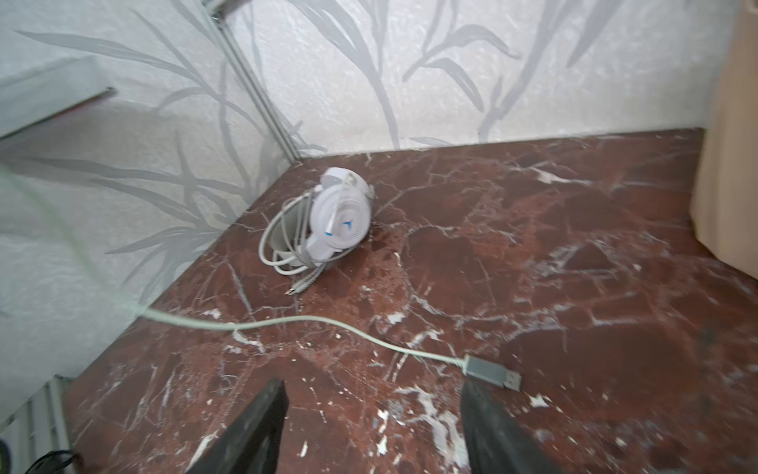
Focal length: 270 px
What depth direction, closer to the camera or farther from it, takes the white headphones near (336, 221) to the plug near (492, 372)?
Answer:
closer
From the camera's view, to reach the white headphones near (336, 221), which way must the plug near (492, 372) travel horizontally?
Answer:
left
Which vertical direction in the image is the plug near (492, 372) from the white headphones near (336, 221)? Answer up or down.
Answer:
down
